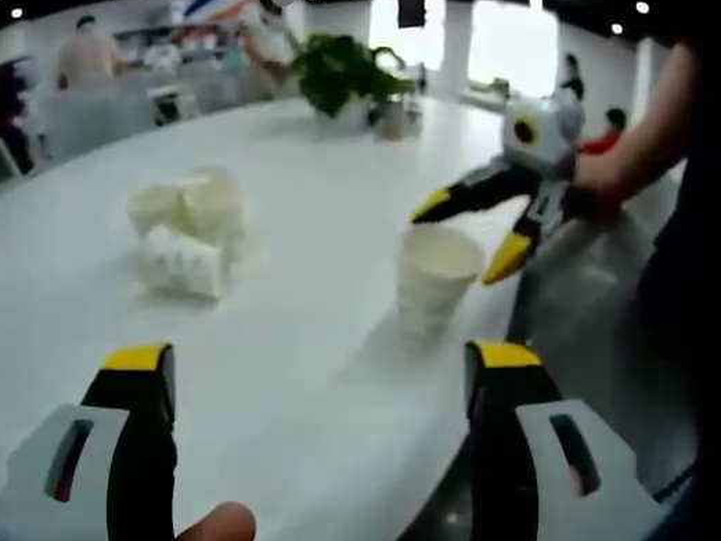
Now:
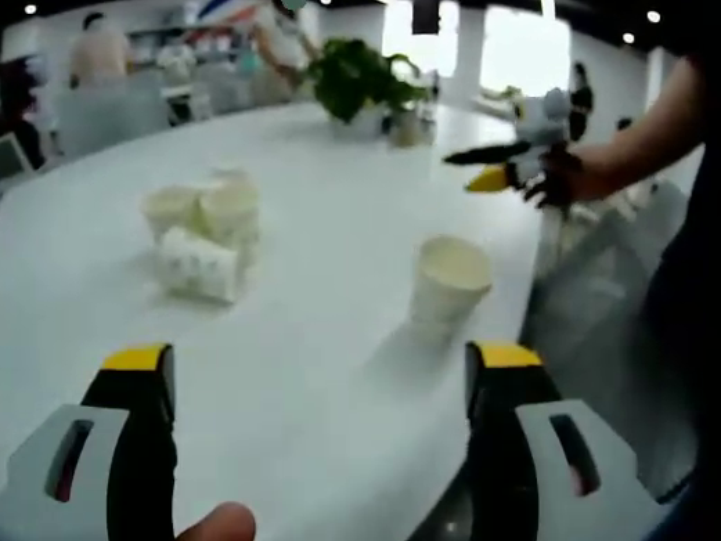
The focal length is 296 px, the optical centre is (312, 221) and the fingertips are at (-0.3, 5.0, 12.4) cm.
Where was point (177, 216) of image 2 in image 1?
[162, 214]
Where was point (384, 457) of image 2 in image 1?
[375, 453]
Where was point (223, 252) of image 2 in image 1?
[207, 249]
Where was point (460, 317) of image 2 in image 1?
[448, 307]
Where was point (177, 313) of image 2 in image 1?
[166, 311]
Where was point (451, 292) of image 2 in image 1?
[439, 282]
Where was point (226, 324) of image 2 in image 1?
[213, 321]
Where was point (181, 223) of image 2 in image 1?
[166, 221]
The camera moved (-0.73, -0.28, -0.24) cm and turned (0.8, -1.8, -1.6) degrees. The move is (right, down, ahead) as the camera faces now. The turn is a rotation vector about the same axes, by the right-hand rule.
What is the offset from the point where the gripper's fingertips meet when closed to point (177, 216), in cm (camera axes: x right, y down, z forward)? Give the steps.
In image 1: (162, 214)
Lens distortion: small
With the camera's turn undone = (162, 214) rotated by (-0.8, 1.8, 1.6) degrees = (174, 214)
Parallax in x = 174 - 177 = -3 px, too small to triangulate
Depth by eye ~ 31.7 cm
Right of the camera ~ -15.5 cm
Down from the camera ~ -0.6 cm
From the fingertips = (right, down, depth) - fingertips = (-15.5, -0.6, 31.7) - (-0.3, 5.0, 12.4) = (-15.2, -5.6, 19.3) cm
Would the fingertips close on that exact spot? no
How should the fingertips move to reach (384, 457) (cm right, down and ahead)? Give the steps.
In image 1: (375, 453)
Lens distortion: too large to triangulate
Depth by eye ~ 16.6 cm
Right of the camera ~ 5.5 cm
Down from the camera ~ 17.9 cm
From the fingertips = (right, down, depth) - fingertips = (5.5, 17.9, 16.6) - (-0.3, 5.0, 12.4) = (5.8, 12.9, 4.2) cm
Would the fingertips close on that exact spot? no
